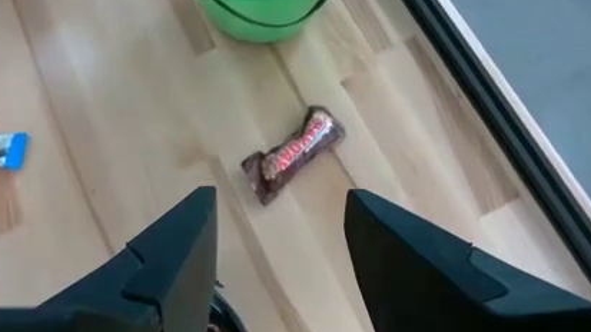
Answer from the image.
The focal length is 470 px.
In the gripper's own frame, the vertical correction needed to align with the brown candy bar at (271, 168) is 109 mm down.
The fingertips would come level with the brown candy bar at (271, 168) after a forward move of 262 mm.
